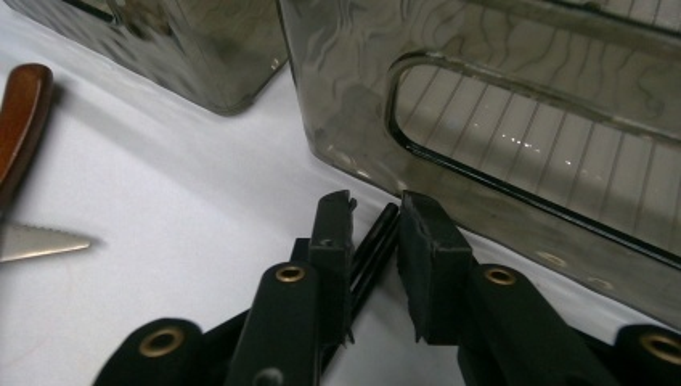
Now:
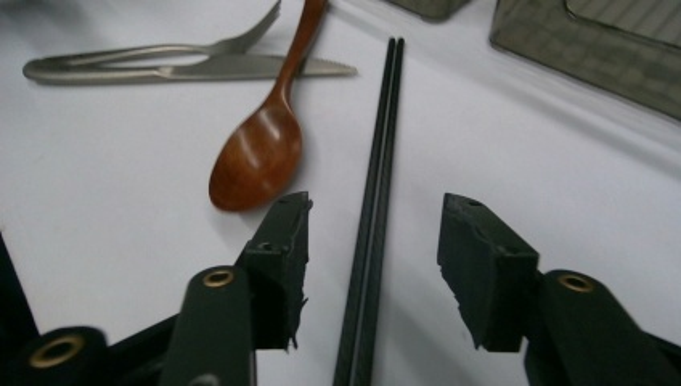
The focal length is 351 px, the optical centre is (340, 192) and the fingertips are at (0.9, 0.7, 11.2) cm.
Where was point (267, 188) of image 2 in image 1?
out of view
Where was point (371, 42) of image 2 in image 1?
[131, 169]
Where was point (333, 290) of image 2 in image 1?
out of view
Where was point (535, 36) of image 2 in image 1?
[367, 156]
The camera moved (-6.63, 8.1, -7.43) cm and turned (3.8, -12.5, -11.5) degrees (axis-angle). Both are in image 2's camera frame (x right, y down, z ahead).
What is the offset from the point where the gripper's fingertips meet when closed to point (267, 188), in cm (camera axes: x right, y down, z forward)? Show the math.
Match in image 1: out of view, so can't triangulate
Estimated depth: about 15.8 cm
Right of the camera = (x - centre x) * depth / focal length = (267 - 340) * 15.8 / 351 = -3.3 cm
Down from the camera = (y - centre y) * depth / focal length = (188 - 192) * 15.8 / 351 = -0.2 cm
Offset = (right, down, depth) - fingertips = (-3.3, -0.2, 15.8) - (0.9, 0.7, 11.2) = (-4.2, -0.9, 4.6) cm
Between the fingers? no
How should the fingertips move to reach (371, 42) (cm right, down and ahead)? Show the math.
Match in image 1: (131, 169)
Lens distortion: small
Corrected for the turn = (131, 169) rotated by (-3.8, 12.5, 11.5) degrees = (230, 163)
Parallax in x = 230 - 371 = -141 px
Pixels from centre = 230 - 340 = -110 px
Depth = (focal length * move right - pixels from centre * move ahead) / parallax = (351 * (-6.63) - (-110) * (-7.43)) / (-141) = (-2327.13 - 817.3) / (-141) = -3144.43 / (-141) = 22.3 cm
Right of the camera = (x - centre x) * depth / focal length = (371 - 340) * 22.3 / 351 = 2.0 cm
Down from the camera = (y - centre y) * depth / focal length = (42 - 192) * 22.3 / 351 = -9.5 cm
Offset = (right, down, depth) - fingertips = (2.0, -9.5, 22.3) - (0.9, 0.7, 11.2) = (1.1, -10.2, 11.1) cm
Between the fingers? no
